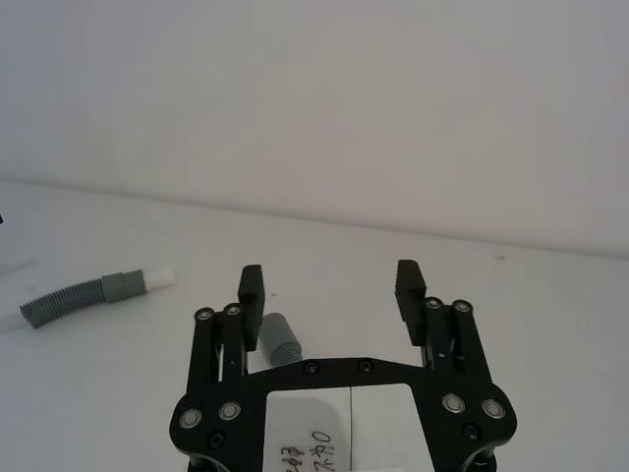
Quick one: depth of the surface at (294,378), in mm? 116 mm.
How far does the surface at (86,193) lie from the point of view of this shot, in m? 0.534 m.
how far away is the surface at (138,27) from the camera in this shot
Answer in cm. 41.3 cm.
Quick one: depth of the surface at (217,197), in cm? 52.0 cm.
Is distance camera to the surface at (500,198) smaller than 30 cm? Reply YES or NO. NO.
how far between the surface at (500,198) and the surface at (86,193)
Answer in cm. 54.2 cm.
